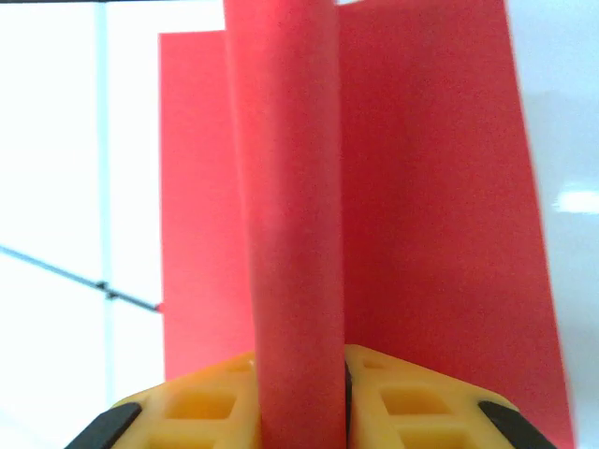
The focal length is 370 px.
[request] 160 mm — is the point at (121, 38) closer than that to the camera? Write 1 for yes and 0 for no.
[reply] 1
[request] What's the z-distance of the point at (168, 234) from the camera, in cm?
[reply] That's 12.1 cm.
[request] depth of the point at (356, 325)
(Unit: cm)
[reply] Approximately 10.1 cm.
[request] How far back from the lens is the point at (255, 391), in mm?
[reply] It's roughly 67 mm from the lens.
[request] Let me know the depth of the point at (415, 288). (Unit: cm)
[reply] Around 9.2 cm.
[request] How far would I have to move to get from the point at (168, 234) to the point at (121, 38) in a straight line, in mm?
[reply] Somewhere around 62 mm.
